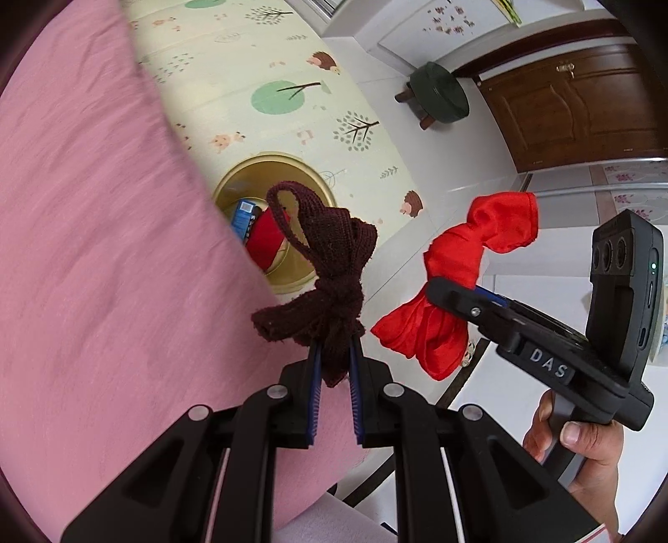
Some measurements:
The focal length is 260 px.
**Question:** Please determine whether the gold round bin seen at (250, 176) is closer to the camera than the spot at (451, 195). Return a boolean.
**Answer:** True

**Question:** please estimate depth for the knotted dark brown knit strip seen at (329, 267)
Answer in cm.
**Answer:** 10.6 cm

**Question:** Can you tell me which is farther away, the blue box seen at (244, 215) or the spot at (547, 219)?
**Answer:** The spot at (547, 219)

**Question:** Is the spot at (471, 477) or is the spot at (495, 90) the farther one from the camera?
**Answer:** The spot at (495, 90)

